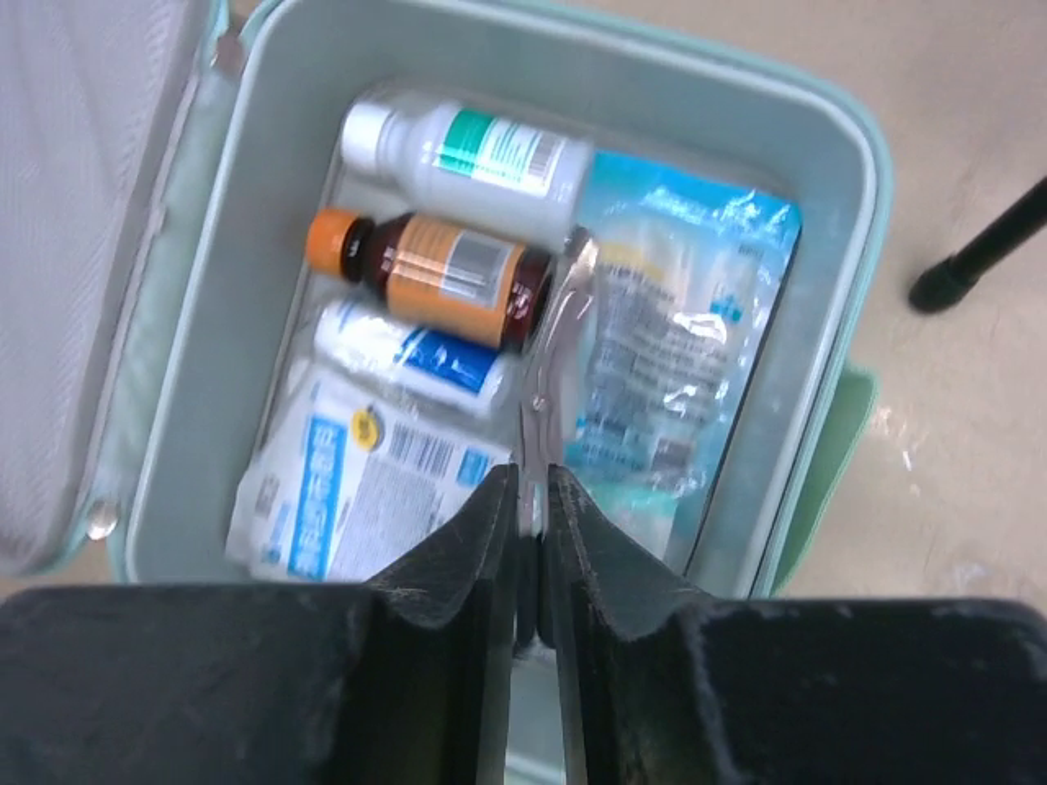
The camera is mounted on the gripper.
Q1. I'm curious how wide the white bottle at (499, 175) is. In cm, please. Format: JSON
A1. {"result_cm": 4.1}

Q2. What's the physical length of the white bottle at (499, 175) in cm? Format: JSON
A2. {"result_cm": 9.8}

